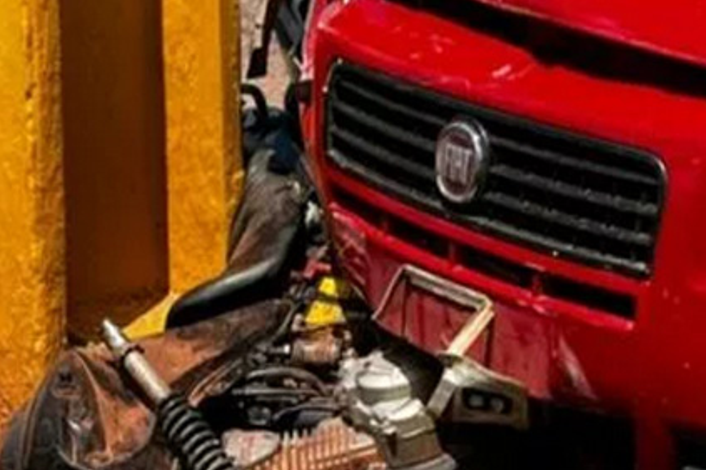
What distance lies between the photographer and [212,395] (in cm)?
417

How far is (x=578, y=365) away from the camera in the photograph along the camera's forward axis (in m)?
3.32

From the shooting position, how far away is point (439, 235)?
11.6 feet

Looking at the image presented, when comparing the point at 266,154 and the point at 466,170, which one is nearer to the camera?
the point at 466,170

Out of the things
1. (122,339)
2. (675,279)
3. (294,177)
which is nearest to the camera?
(675,279)

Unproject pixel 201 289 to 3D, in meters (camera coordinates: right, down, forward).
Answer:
(-0.31, 0.11, 4.50)

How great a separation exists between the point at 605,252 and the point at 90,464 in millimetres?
1207

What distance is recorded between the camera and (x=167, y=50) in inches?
197

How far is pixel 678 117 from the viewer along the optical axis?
3.17 metres

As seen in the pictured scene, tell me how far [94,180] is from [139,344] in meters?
0.86

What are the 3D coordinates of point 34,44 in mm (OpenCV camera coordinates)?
(-655, -392, 4614)

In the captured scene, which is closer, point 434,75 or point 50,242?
point 434,75

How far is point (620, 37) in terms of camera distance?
3237 millimetres

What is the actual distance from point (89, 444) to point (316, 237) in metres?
0.81

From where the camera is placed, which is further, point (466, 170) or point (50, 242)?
point (50, 242)

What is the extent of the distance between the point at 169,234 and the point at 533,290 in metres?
1.89

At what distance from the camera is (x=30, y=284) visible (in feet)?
15.6

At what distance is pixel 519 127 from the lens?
3.35 metres

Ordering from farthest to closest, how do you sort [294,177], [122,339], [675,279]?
[294,177], [122,339], [675,279]

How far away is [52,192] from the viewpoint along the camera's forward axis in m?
4.69

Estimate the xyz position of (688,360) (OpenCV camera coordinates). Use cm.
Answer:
(48, 18, 318)

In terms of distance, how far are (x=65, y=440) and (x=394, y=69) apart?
39.4 inches

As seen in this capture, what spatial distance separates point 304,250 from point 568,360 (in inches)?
54.2
